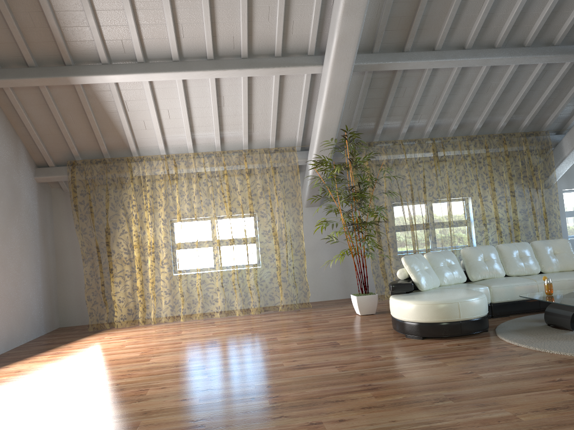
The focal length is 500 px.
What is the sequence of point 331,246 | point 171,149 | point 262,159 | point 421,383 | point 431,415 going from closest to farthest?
point 431,415 → point 421,383 → point 171,149 → point 331,246 → point 262,159

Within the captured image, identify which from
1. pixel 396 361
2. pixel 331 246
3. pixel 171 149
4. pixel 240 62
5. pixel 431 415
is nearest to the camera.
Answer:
pixel 431 415

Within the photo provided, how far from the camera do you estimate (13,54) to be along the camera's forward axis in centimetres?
588

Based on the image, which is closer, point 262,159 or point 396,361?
point 396,361

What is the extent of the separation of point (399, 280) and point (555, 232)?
951cm

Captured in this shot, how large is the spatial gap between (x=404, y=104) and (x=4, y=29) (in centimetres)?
535

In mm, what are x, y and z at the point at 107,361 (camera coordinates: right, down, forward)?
(-1809, 1486, 5020)

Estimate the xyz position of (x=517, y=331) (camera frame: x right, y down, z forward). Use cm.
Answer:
(218, 110, 472)

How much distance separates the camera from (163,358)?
4976 millimetres

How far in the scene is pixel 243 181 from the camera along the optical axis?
586 inches

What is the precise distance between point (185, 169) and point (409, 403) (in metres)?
13.1

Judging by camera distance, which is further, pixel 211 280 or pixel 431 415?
pixel 211 280

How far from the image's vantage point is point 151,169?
613 inches

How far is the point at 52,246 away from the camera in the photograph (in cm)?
810

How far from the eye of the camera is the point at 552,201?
43.4ft

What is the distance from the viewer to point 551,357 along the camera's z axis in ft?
12.3

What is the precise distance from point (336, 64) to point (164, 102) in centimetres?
249

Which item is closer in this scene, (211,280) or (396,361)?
(396,361)

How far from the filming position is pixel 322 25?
20.0ft

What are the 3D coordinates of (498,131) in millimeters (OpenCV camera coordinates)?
(3548, -1409, 8357)

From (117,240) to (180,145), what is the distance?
30.8ft

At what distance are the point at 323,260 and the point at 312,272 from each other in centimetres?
28

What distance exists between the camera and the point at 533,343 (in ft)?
13.7
